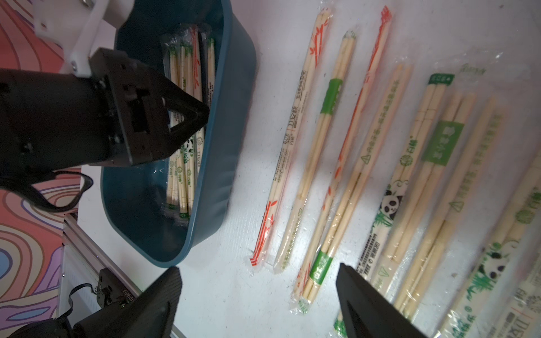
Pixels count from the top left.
What's the distance to pixel [367, 181] from the camera position? A rough figure will do.
around 6 inches
What's the distance to pixel [423, 92] from the camera position? A rough figure will do.
around 5 inches
What's the distance to pixel [59, 107] from the camera position? A rough figure will do.
around 4 inches
